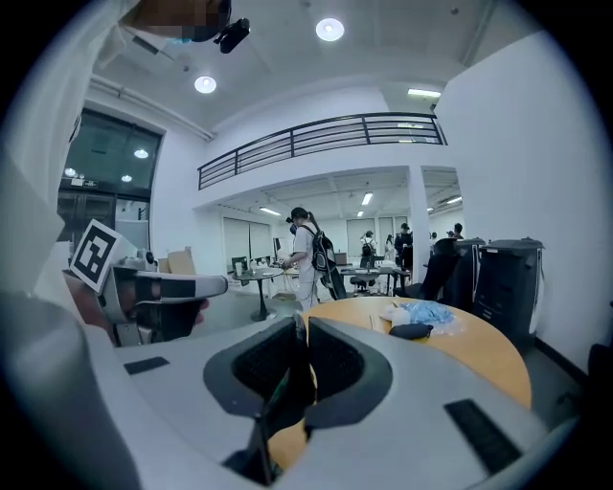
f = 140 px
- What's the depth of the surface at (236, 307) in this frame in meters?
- Depth: 2.50 meters.
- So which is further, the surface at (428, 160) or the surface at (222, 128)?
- I'd go with the surface at (222, 128).
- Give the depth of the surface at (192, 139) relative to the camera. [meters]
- Its depth is about 2.80 meters.
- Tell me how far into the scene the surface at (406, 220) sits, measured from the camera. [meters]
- I'd estimate 5.30 meters.
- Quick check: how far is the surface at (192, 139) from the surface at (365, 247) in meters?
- Just about 5.65 meters.
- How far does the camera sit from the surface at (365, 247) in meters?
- Close to 3.73 meters.
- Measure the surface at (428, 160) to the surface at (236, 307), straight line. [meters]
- Estimated: 4.30 meters.
